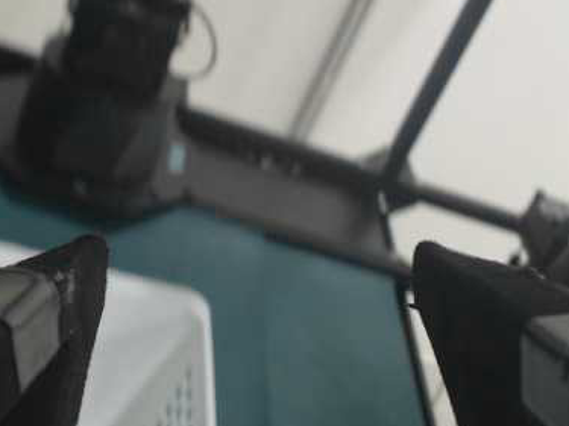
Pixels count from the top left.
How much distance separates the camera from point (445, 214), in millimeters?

Roughly 1087 mm

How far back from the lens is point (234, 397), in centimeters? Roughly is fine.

Roughly 70 cm

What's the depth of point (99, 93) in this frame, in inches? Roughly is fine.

Roughly 31 in

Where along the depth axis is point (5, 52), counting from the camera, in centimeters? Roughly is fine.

Roughly 89 cm

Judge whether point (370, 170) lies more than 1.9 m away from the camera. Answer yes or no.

No

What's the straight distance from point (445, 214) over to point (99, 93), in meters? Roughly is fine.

Roughly 0.46 m

